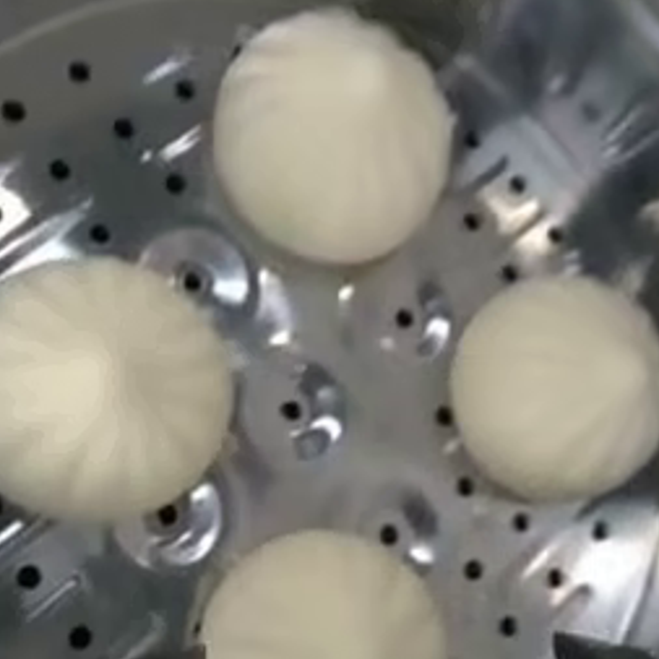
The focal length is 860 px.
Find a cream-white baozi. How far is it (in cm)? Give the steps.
Position in the image: (87, 381)
Opposite edges: (91, 259), (91, 519)
Size in pixels = 519 - 259 = 260 px
Actual size ≈ 6.6 cm
Distance = focal length · actual size / size in pixels = 860 · 6.6 / 260 = 21.8 cm
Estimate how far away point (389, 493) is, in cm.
27.8
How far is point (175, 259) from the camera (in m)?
0.27
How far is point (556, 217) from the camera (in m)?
0.30
